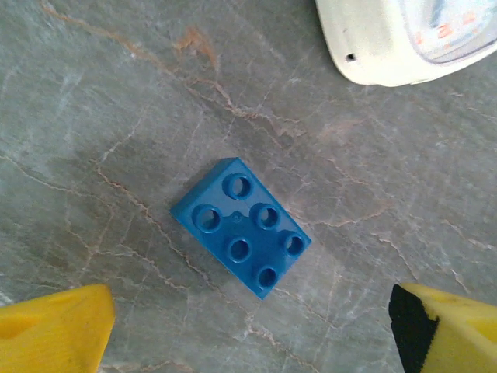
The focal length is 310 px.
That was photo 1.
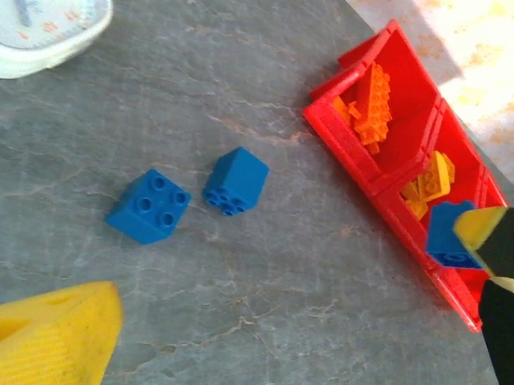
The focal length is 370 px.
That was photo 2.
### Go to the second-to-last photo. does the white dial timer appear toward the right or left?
Right.

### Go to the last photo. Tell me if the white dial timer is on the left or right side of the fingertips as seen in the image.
Left.

